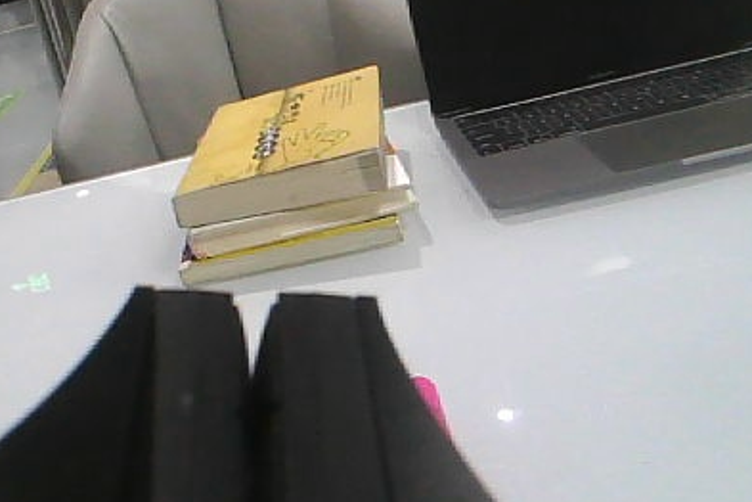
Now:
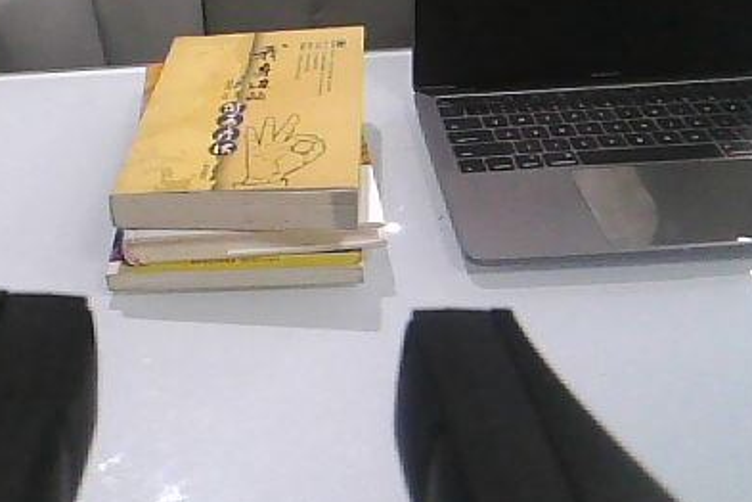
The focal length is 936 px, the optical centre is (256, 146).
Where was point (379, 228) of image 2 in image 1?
[408, 190]
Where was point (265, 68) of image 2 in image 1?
[295, 105]
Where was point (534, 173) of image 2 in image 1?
[544, 143]
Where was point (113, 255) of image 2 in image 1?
[184, 257]
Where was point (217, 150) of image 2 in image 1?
[259, 156]
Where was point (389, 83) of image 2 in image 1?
[412, 122]
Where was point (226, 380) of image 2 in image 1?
hidden
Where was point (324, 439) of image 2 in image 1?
hidden
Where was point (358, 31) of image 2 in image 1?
[372, 69]
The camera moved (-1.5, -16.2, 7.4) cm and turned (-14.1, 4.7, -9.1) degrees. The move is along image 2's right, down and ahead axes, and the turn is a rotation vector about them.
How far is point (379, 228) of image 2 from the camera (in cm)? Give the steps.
Same point in image 1: (408, 190)
Lens distortion: small
Corrected for the turn = (408, 190) rotated by (14.1, -4.7, 9.1) degrees = (341, -24)
Disparity in y = -24 − 228 = -252 px
Pixels from centre = -24 − 146 = -170 px
Depth = (focal length × move down − pixels from centre × move ahead) ÷ disparity = (936 × (-16.2) − (-170) × 7.4) ÷ (-252) = (-15163.2 − (-1258)) ÷ (-252) = -13905.2 ÷ (-252) = 55.2 cm
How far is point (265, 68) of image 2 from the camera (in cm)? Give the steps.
Same point in image 1: (295, 105)
Lens distortion: small
Corrected for the turn = (295, 105) rotated by (14.1, -4.7, 9.1) degrees = (243, -131)
Disparity in y = -131 − 68 = -199 px
Pixels from centre = -131 − 146 = -277 px
Depth = (focal length × move down − pixels from centre × move ahead) ÷ disparity = (936 × (-16.2) − (-277) × 7.4) ÷ (-199) = (-15163.2 − (-2049.8)) ÷ (-199) = -13113.4 ÷ (-199) = 65.9 cm
